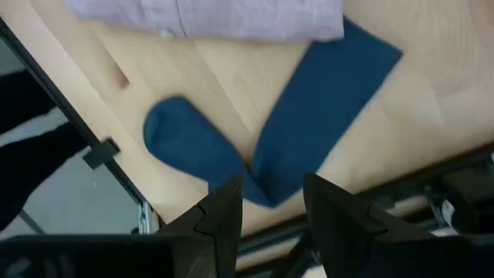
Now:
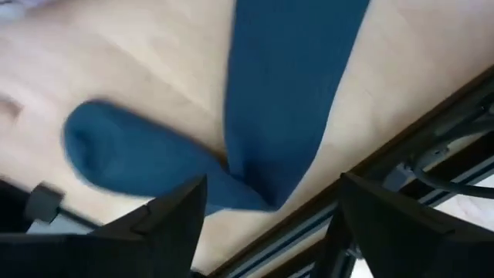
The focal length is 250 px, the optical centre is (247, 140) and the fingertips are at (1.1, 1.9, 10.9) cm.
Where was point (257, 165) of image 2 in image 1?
[269, 174]
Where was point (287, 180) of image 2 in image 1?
[286, 190]
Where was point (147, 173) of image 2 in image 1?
[192, 156]
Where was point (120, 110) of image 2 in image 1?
[194, 109]
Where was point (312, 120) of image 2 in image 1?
[314, 156]
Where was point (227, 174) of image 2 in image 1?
[247, 173]
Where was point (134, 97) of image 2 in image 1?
[205, 104]
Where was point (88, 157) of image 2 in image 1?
[156, 131]
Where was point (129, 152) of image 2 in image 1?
[187, 137]
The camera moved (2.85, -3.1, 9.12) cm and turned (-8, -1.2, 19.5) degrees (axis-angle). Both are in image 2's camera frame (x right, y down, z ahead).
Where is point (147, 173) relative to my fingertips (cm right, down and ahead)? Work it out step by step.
In image 1: (192, 156)
Lens distortion: small
Without the rotation = (192, 156) rotated by (8, 1.2, -19.5) degrees = (200, 138)
Disparity in x = 200 − 147 = 53 px
Pixels from centre = 200 − 247 = -47 px
Depth = (focal length × move right − pixels from centre × move ahead) / disparity = (250 × 2.85 − (-47) × 9.12) / 53 = (712.5 − (-428.64)) / 53 = 1141.14 / 53 = 21.5 cm
Right of the camera = (x − centre x) × depth / focal length = (147 − 247) × 21.5 / 250 = -8.6 cm
Down from the camera = (y − centre y) × depth / focal length = (173 − 140) × 21.5 / 250 = 2.8 cm
Offset = (right, down, depth) − fingertips = (-8.6, 2.8, 21.5) − (1.1, 1.9, 10.9) = (-9.7, 0.9, 10.6) cm
Between the fingers? no
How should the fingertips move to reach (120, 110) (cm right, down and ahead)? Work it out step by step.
In image 1: (194, 109)
Lens distortion: small
Without the rotation = (194, 109) rotated by (8, 1.2, -19.5) degrees = (185, 93)
Disparity in x = 185 − 120 = 65 px
Pixels from centre = 185 − 247 = -62 px
Depth = (focal length × move right − pixels from centre × move ahead) / disparity = (250 × 2.85 − (-62) × 9.12) / 65 = (712.5 − (-565.44)) / 65 = 1277.94 / 65 = 19.7 cm
Right of the camera = (x − centre x) × depth / focal length = (120 − 247) × 19.7 / 250 = -10.0 cm
Down from the camera = (y − centre y) × depth / focal length = (110 − 140) × 19.7 / 250 = -2.4 cm
Offset = (right, down, depth) − fingertips = (-10.0, -2.4, 19.7) − (1.1, 1.9, 10.9) = (-11.1, -4.3, 8.8) cm
Between the fingers? no
